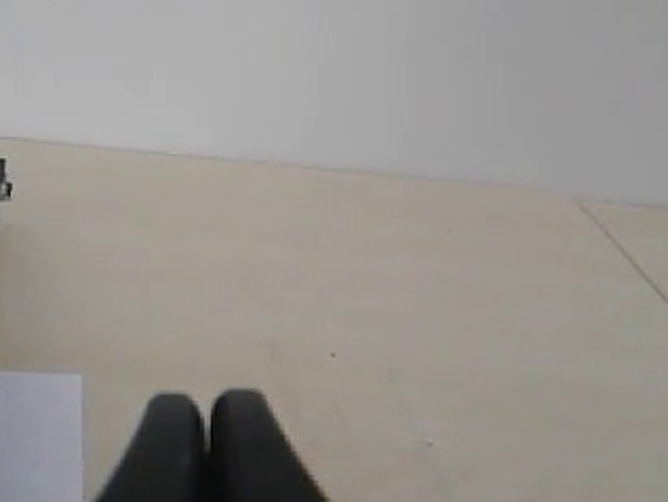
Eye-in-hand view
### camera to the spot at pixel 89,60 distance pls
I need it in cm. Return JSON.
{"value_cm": 64.5}

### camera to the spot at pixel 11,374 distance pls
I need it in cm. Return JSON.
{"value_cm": 46.0}

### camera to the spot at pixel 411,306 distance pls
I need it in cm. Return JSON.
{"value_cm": 58.3}

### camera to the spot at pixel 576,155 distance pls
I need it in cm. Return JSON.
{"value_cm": 74.5}

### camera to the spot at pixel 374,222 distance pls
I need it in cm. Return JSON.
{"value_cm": 66.2}

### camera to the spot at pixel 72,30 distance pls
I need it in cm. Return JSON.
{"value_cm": 63.3}

